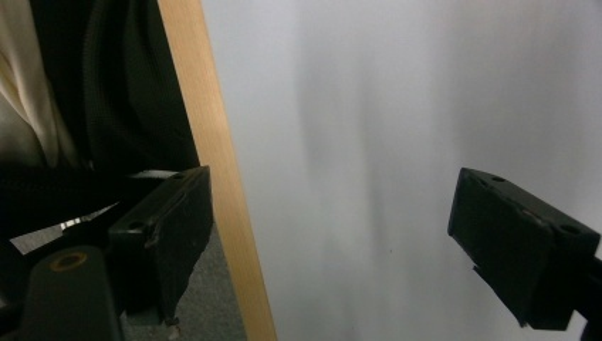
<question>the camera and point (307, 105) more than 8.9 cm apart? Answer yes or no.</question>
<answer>Yes.</answer>
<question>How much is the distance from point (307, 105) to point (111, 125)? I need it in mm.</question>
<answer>165</answer>
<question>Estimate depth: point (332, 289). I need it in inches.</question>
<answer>7.4</answer>
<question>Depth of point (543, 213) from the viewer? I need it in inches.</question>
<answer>2.7</answer>
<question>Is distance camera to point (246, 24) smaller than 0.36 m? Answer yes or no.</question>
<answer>Yes.</answer>
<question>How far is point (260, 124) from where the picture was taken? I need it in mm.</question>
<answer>169</answer>
